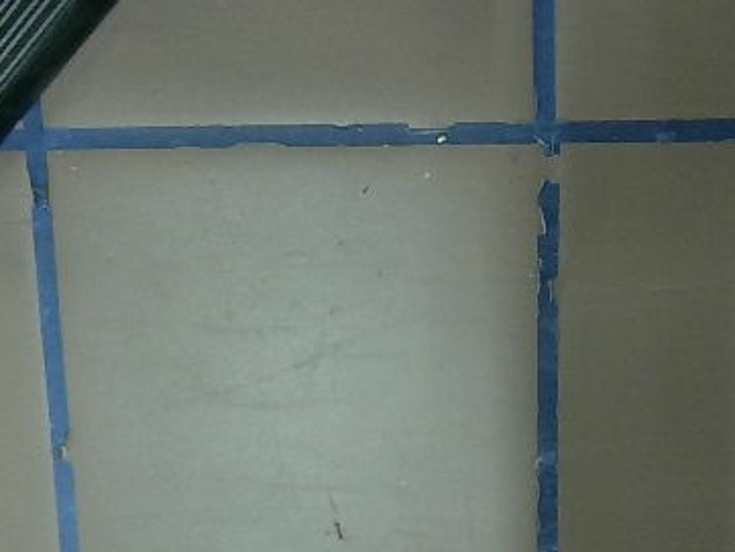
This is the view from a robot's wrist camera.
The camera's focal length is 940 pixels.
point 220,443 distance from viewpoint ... 18 in.
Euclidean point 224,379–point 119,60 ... 6 in.
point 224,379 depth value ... 18 in.
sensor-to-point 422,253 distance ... 17 in.
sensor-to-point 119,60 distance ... 17 in.
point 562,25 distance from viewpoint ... 16 in.
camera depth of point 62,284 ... 18 in.
